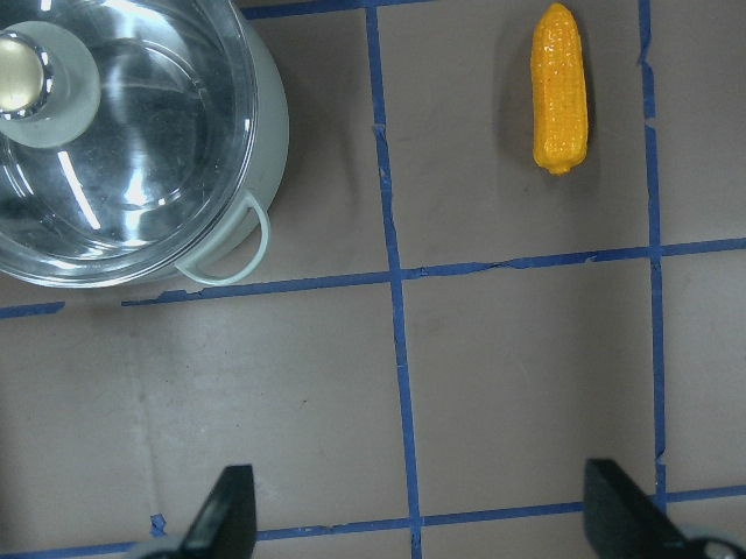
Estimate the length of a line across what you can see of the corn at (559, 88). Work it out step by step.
Actual span ≈ 4.1 cm
Edges: (533, 90), (585, 88)
Span in the image = √((585 - 533)² + (90 - 88)²) = 52 px
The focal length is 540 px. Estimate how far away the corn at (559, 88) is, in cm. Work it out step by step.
Distance = focal length × actual span / span in the image = 540 × 4.1 / 52 = 42.6 cm
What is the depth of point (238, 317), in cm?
49.0
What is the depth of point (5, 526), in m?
0.509
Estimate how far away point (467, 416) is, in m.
0.501
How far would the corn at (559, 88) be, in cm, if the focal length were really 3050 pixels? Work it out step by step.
Distance = focal length × actual span / span in the image = 3050 × 4.1 / 52 = 240.5 cm
